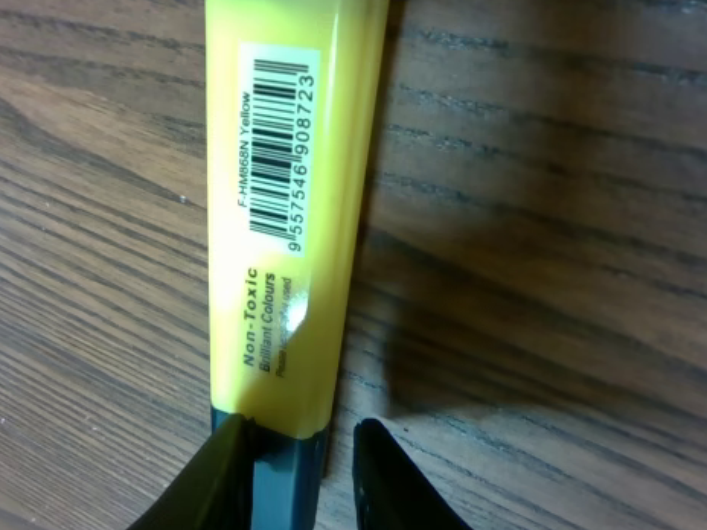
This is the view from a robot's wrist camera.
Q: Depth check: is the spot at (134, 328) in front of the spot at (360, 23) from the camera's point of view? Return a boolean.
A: false
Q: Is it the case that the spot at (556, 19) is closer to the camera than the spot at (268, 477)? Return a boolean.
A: true
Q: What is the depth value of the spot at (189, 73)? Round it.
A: Estimated at 9cm.
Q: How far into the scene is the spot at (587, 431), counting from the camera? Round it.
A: 9cm from the camera.
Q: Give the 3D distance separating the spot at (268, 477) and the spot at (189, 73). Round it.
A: roughly 8cm
